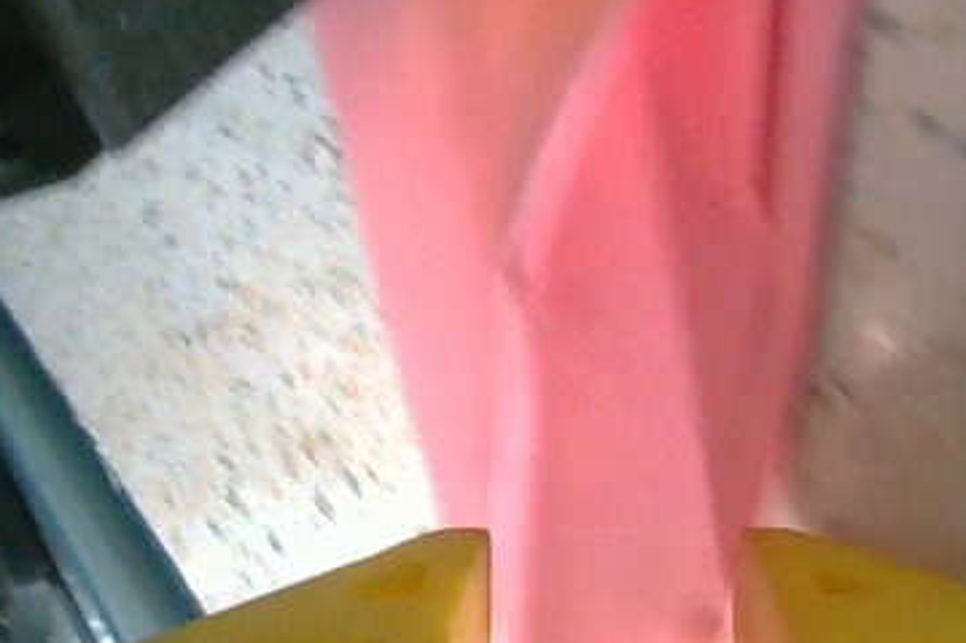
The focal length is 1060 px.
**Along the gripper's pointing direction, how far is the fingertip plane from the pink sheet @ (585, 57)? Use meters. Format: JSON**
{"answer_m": 0.033}

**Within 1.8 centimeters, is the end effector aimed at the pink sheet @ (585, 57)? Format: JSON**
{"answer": false}

